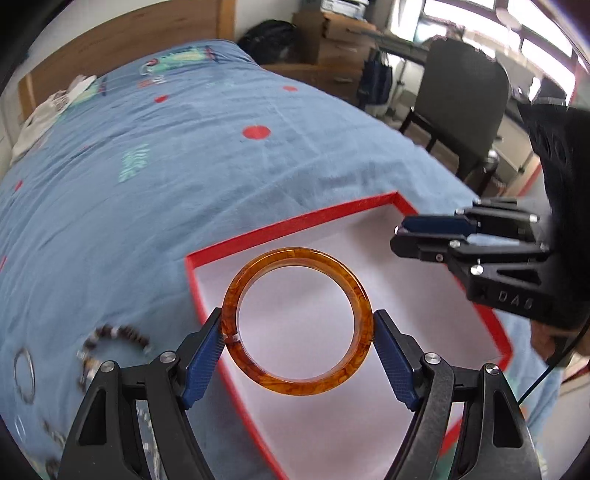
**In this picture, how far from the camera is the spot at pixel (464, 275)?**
9.8 cm.

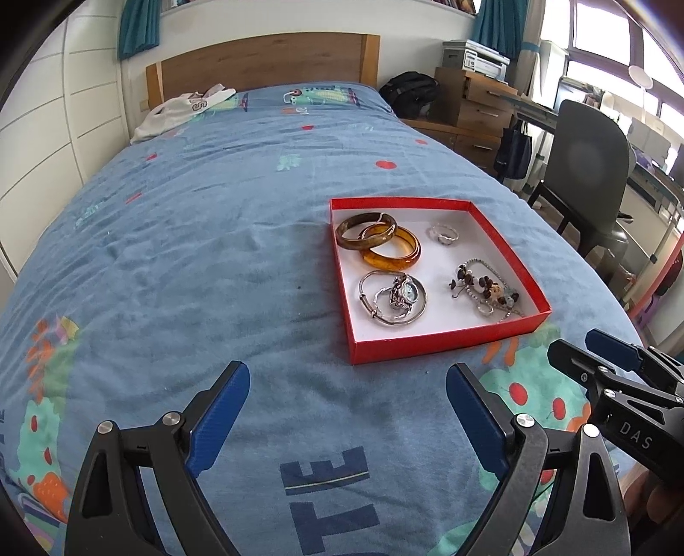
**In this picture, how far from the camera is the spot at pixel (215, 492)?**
13.0 cm.

